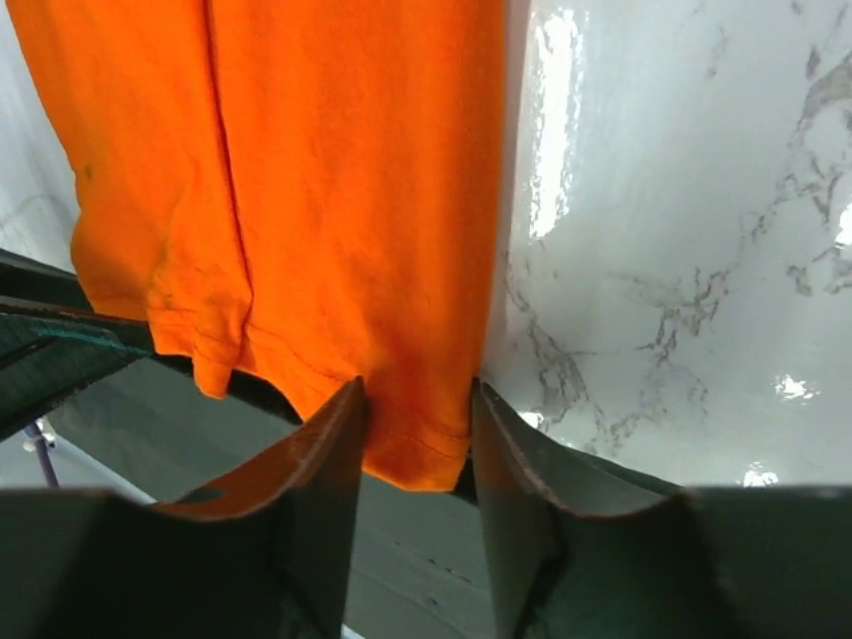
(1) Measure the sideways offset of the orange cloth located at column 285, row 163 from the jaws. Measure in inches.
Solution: 1.4 in to the left
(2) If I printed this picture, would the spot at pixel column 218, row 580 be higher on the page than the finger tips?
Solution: no
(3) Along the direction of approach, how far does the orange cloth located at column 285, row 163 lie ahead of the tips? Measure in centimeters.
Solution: roughly 4.8 cm
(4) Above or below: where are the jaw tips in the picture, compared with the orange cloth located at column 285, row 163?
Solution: below
